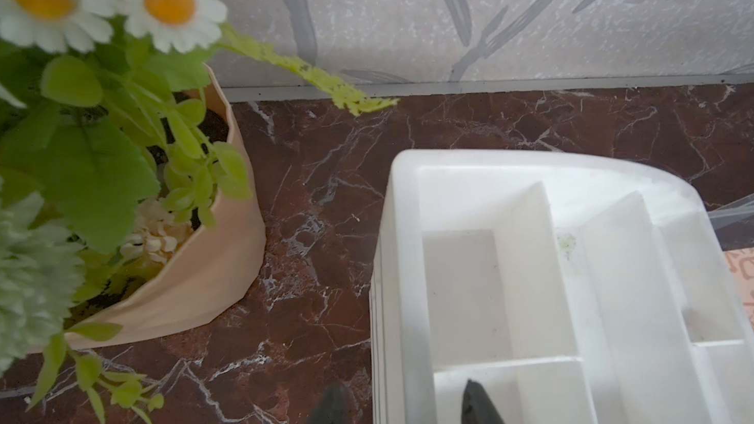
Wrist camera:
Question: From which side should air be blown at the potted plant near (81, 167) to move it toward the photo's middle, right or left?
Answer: left

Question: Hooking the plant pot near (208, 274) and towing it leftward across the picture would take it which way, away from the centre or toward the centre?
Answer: away from the centre

